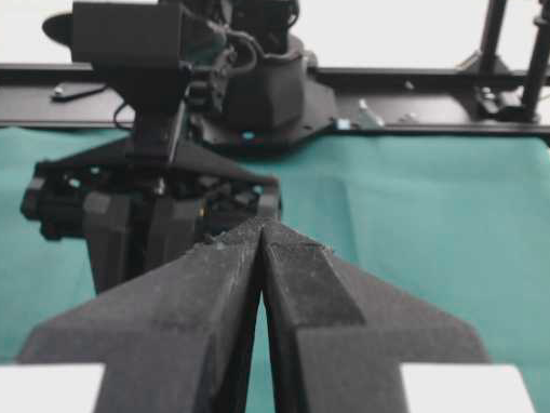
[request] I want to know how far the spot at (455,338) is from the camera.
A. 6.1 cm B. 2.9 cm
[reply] A
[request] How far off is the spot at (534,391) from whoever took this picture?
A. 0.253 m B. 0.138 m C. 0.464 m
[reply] C
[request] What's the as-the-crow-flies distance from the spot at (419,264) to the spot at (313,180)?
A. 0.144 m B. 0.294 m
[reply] A
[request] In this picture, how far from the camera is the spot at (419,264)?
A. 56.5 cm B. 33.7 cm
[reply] A
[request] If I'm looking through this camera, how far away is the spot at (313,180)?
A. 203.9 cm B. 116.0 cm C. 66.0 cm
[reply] C
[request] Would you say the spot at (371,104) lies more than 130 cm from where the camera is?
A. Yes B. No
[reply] B
